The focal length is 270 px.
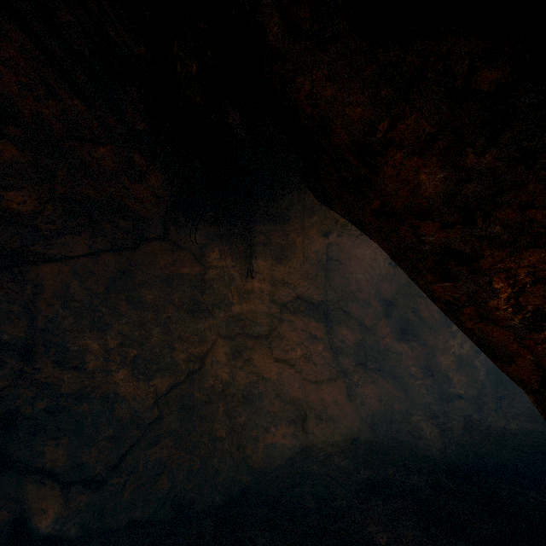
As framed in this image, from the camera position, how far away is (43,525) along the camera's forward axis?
12.8 ft

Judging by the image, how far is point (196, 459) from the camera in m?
4.40

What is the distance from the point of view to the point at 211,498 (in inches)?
160

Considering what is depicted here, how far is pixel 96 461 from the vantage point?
4.35 m

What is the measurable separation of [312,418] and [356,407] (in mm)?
1569

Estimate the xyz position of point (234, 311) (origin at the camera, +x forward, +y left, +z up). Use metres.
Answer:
(6.05, 0.86, -0.86)

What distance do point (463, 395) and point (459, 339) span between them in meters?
2.79

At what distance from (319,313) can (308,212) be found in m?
2.65

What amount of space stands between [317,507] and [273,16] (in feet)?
16.9

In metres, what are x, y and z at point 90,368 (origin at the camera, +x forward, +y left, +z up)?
(4.70, 3.15, -1.64)

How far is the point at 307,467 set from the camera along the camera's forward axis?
15.7 ft

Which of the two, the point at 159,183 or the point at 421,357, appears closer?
the point at 159,183

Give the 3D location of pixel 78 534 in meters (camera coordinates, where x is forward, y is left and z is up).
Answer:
(3.79, 2.70, -3.63)

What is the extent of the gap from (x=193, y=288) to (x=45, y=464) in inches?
138

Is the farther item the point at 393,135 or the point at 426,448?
the point at 426,448

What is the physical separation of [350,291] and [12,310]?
22.9 feet

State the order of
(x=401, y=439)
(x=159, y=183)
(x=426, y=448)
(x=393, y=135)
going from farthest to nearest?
1. (x=401, y=439)
2. (x=426, y=448)
3. (x=159, y=183)
4. (x=393, y=135)

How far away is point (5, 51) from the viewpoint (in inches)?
79.1

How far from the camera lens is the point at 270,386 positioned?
19.3ft

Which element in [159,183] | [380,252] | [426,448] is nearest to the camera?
[159,183]

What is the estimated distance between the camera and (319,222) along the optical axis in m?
5.98

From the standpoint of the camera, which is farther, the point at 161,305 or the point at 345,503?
the point at 161,305

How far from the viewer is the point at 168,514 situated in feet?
12.8
